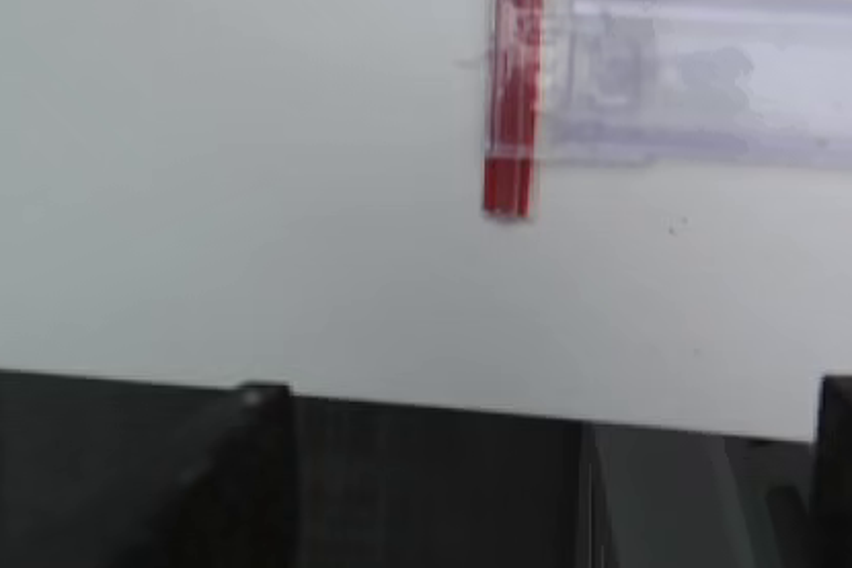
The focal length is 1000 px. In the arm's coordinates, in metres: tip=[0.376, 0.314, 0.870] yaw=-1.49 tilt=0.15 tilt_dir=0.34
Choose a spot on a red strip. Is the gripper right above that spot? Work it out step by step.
Red strip: pixel (520, 122)
Where the gripper would land: (566, 234)
Gap right in the image ≈ -0.010 m
Gap up in the image ≈ 0.026 m
Image right, in the arm's axes = (cos(yaw), sin(yaw)) = (cos(-1.49), sin(-1.49)) = (0.081, -0.997)
Image up, in the arm's axes = (-sin(yaw), cos(yaw)) = (0.997, 0.081)
Move = gap right · image right + gap up · image up = -0.010 · (0.081, -0.997) + 0.026 · (0.997, 0.081) = (0.025, 0.012) m
Goal = tip + move = (0.376, 0.314) + (0.025, 0.012) = (0.401, 0.326) m
Length of the move = √(0.025² + 0.012²) = 0.028 m
Lined up (within 0.02 m)? 0.028 ≥ 0.02, so no
